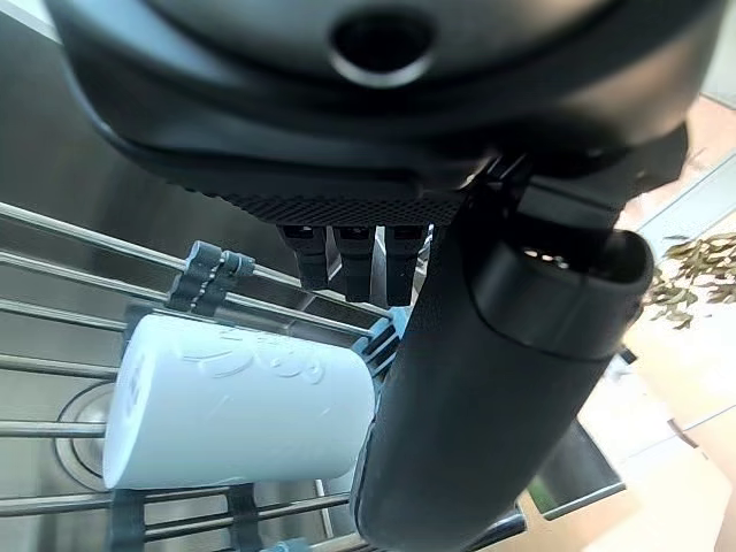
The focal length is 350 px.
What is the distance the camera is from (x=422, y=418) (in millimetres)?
91

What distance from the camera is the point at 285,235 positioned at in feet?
0.420

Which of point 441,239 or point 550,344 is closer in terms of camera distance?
point 550,344

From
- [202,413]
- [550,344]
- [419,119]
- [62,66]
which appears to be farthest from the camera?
[62,66]

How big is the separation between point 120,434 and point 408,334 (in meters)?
0.155

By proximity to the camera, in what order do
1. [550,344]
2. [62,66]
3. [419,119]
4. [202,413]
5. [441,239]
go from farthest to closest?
[62,66] → [202,413] → [441,239] → [550,344] → [419,119]

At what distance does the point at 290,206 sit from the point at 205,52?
48 mm

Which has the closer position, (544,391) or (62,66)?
(544,391)

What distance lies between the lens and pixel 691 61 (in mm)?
44

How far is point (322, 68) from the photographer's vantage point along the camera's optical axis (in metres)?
0.044

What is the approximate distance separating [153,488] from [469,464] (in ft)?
0.501

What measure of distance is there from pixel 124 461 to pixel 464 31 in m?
0.190

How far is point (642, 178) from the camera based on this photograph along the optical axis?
2.45 inches

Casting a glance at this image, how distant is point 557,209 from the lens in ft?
0.213

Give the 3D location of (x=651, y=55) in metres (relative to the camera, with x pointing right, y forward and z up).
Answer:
(0.032, 0.042, 0.029)

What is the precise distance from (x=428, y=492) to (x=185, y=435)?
11.3 cm

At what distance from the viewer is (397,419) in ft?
0.325

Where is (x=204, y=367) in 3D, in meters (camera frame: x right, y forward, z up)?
(-0.082, 0.158, -0.035)

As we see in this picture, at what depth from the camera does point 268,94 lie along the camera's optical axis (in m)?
0.046

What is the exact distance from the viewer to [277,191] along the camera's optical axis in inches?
2.57

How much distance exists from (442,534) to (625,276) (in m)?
0.090

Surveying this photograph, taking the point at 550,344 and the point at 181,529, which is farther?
the point at 181,529

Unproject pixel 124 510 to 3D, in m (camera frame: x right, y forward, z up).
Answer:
(-0.114, 0.152, -0.096)
